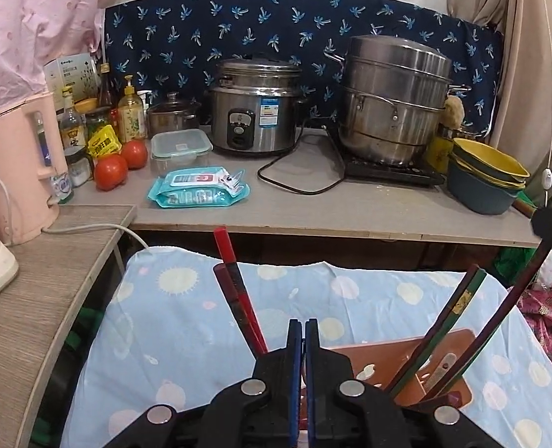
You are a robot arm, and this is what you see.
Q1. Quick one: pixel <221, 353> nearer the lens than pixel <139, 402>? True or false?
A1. false

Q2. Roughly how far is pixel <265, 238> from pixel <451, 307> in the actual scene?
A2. approximately 0.411 m

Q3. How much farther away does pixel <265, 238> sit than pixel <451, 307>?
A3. approximately 0.381 m

